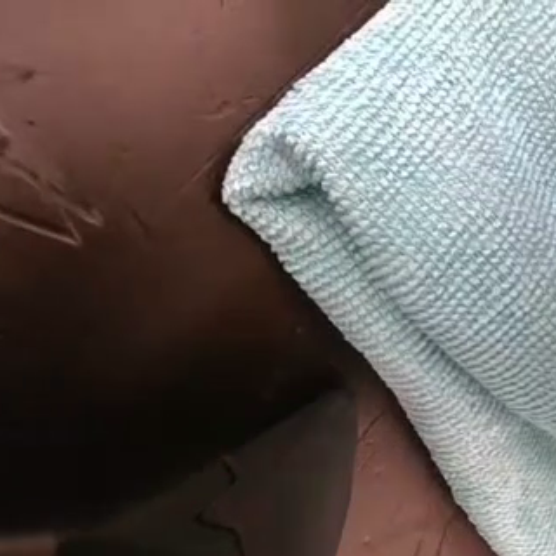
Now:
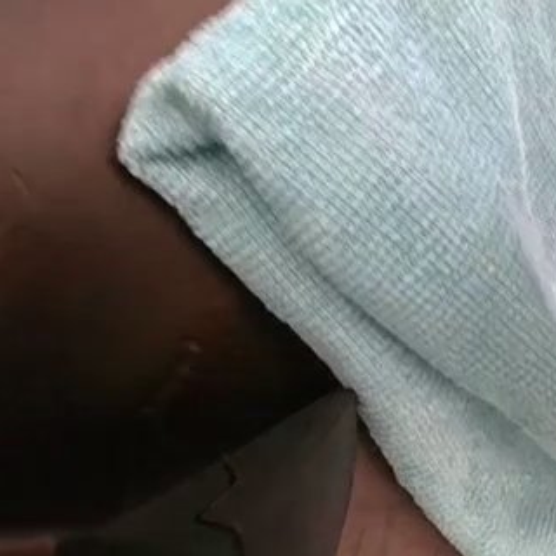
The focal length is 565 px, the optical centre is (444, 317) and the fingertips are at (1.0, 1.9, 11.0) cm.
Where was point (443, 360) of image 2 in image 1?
[505, 393]
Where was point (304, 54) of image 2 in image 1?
[402, 107]
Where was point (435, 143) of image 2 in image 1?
[515, 190]
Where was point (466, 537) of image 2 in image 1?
[516, 554]
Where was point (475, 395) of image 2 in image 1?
[529, 421]
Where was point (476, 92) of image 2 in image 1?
[552, 136]
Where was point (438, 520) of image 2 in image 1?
[491, 538]
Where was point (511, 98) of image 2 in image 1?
out of view
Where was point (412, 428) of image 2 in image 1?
[473, 453]
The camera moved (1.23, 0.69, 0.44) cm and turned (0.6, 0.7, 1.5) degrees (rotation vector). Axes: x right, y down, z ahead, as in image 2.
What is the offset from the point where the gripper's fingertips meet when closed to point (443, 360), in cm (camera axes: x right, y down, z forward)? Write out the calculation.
Match in image 1: (505, 393)
Lens distortion: small
With the camera's turn undone = (505, 393) rotated by (-0.6, -0.7, -1.5) degrees = (500, 397)
Disparity in x = 500 - 443 = 57 px
Pixels from centre = 500 - 444 = 56 px
Depth = (focal length * move right - pixels from centre * move ahead) / disparity = (565 * 1.23 - 56 * 0.44) / 57 = (694.95 - 24.64) / 57 = 670.31 / 57 = 11.8 cm
Right of the camera = (x - centre x) * depth / focal length = (443 - 444) * 11.8 / 565 = 0.0 cm
Down from the camera = (y - centre y) * depth / focal length = (360 - 317) * 11.8 / 565 = 0.9 cm
Offset = (right, down, depth) - fingertips = (0.0, 0.9, 11.8) - (1.0, 1.9, 11.0) = (-1.0, -1.0, 0.8) cm
Between the fingers? maybe
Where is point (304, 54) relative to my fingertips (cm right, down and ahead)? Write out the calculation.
Match in image 1: (402, 107)
Lens distortion: small
With the camera's turn undone = (402, 107) rotated by (-0.6, -0.7, -1.5) degrees = (390, 115)
Disparity in x = 390 - 304 = 86 px
Pixels from centre = 390 - 444 = -54 px
Depth = (focal length * move right - pixels from centre * move ahead) / disparity = (565 * 1.23 - (-54) * 0.44) / 86 = (694.95 - (-23.76)) / 86 = 718.71 / 86 = 8.4 cm
Right of the camera = (x - centre x) * depth / focal length = (304 - 444) * 8.4 / 565 = -2.1 cm
Down from the camera = (y - centre y) * depth / focal length = (54 - 317) * 8.4 / 565 = -3.9 cm
Offset = (right, down, depth) - fingertips = (-2.1, -3.9, 8.4) - (1.0, 1.9, 11.0) = (-3.1, -5.8, -2.6) cm
Between the fingers? no
